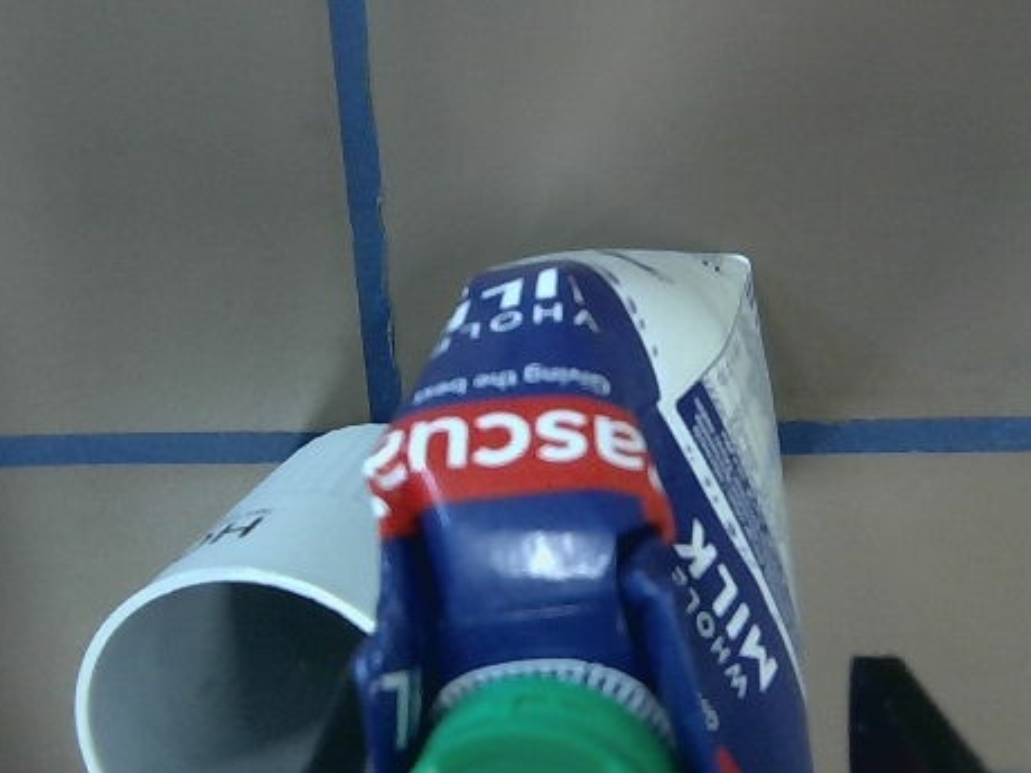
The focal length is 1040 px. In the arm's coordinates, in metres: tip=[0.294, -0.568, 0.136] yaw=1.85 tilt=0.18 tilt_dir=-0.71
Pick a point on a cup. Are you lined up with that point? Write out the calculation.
Cup: pixel (209, 677)
Going straight down, the gripper lands at: (659, 448)
Error right in the picture ~ -0.111 m
Error up in the picture ~ -0.046 m
Picture right, in the arm's axes = (cos(yaw), sin(yaw)) = (cos(1.85), sin(1.85)) = (-0.276, 0.961)
Picture up, in the arm's axes = (-sin(yaw), cos(yaw)) = (-0.961, -0.276)
Move = error right * picture right + error up * picture up = -0.111 * (-0.276, 0.961) + (-0.046) * (-0.961, -0.276) = (0.075, -0.094) m
Target = tip + move = (0.294, -0.568) + (0.075, -0.094) = (0.369, -0.662) m
Length of the move = sqrt(0.075**2 + (-0.094)**2) = 0.120 m
Lined up (within 0.02 m)? 0.120 >= 0.02, so no
